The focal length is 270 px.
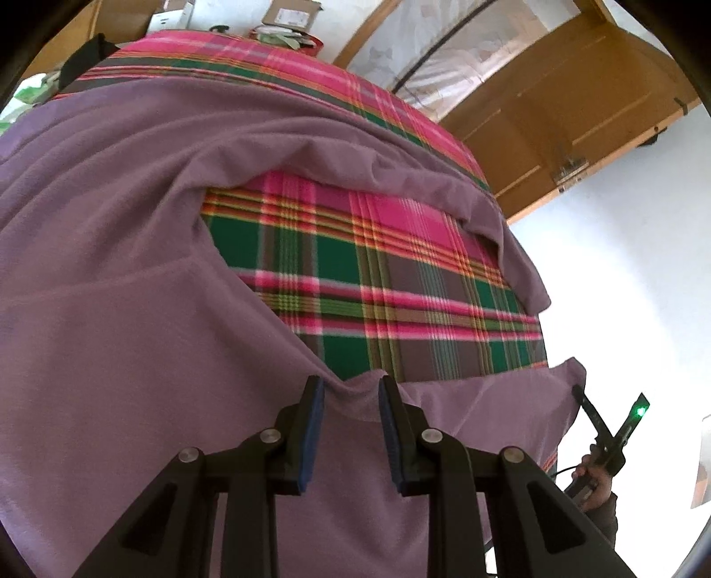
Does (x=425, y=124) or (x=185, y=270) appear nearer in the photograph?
(x=185, y=270)

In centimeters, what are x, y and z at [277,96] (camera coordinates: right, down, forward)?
(-7.5, -21.3, 20.3)

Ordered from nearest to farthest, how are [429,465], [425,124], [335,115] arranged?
[429,465] → [335,115] → [425,124]

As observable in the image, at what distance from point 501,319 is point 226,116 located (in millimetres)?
374

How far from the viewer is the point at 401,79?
118.0 cm

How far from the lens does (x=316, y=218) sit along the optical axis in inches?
8.13

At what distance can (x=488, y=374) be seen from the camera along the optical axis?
0.260 meters

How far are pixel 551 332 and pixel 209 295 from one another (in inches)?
50.71

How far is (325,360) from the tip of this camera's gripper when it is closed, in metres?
0.044

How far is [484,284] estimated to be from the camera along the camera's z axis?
318 mm

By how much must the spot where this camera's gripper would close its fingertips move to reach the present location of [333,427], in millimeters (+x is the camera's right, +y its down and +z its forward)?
(-11, 28, 8)

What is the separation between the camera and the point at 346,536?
11.9 centimetres

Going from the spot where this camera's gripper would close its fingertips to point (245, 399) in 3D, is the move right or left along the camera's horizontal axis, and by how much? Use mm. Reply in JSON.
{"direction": "left", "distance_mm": 55}

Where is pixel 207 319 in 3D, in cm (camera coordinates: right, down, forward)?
(-7.6, 0.4, 13.0)

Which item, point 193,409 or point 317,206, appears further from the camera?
point 317,206

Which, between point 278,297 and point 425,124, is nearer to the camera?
point 278,297

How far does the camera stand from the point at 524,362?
1.039 feet

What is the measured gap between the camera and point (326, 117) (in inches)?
9.90

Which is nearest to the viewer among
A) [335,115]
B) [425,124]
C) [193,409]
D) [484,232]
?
[193,409]

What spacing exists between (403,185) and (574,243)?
44.63 inches

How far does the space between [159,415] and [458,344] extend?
0.802 feet

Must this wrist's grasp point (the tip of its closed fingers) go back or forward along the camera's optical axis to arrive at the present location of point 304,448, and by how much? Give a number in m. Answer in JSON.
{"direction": "back", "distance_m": 0.056}

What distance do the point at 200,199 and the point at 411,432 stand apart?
0.573ft

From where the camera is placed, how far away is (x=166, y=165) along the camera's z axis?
12.8 centimetres

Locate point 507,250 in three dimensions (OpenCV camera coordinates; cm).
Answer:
(21.7, -8.6, 33.7)

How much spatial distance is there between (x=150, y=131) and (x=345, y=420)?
0.246 m

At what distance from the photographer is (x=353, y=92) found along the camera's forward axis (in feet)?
1.136
